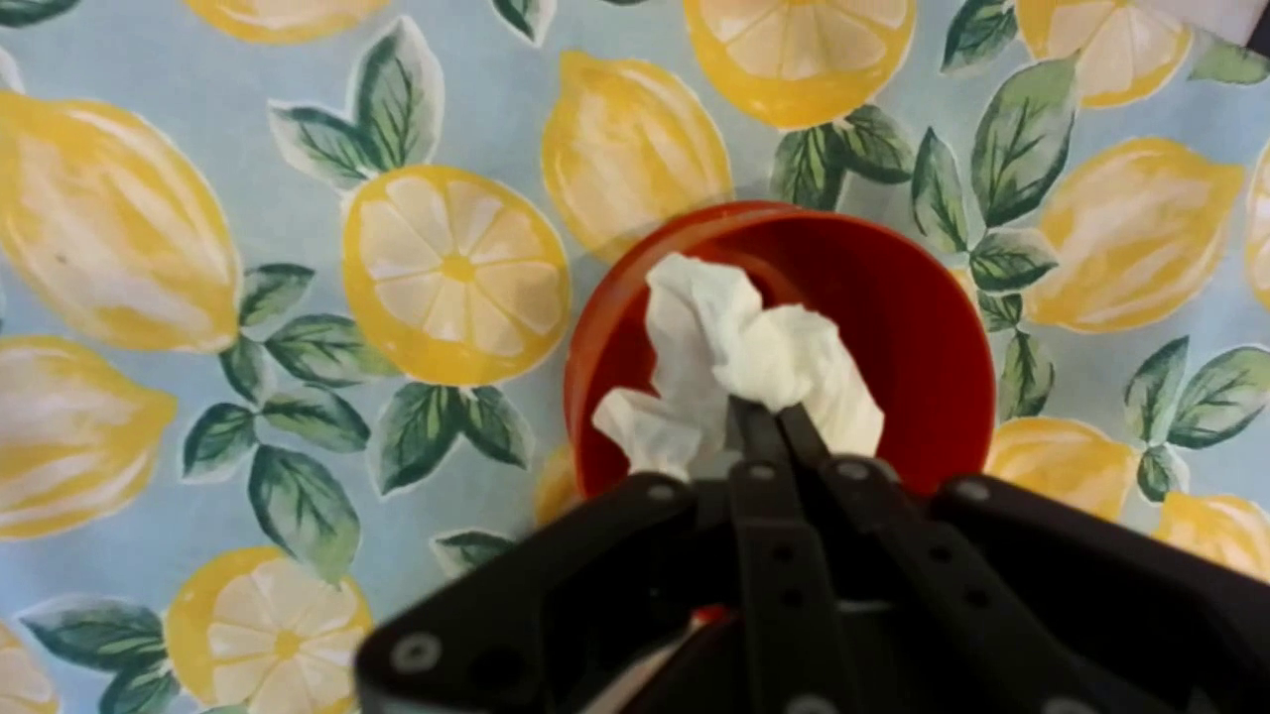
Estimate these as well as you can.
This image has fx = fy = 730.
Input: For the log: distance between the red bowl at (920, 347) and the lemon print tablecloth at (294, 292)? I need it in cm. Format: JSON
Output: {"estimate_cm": 20.8}
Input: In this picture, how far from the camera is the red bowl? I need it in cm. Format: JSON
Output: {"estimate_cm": 23.3}
